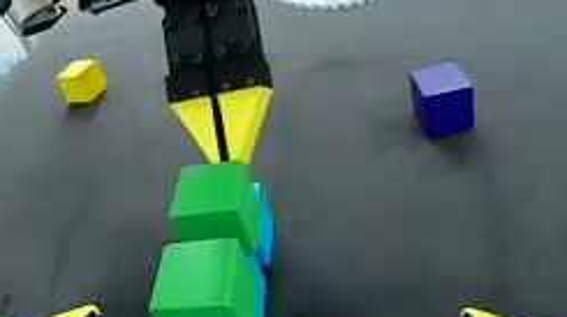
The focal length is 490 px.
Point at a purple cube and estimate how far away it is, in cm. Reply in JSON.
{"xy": [443, 86], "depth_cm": 26.6}
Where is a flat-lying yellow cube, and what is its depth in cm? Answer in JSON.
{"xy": [82, 79], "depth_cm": 41.6}
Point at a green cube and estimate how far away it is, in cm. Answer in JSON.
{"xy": [204, 295], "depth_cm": 16.0}
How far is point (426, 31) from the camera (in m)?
0.385
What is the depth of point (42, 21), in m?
2.173
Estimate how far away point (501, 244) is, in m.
0.210
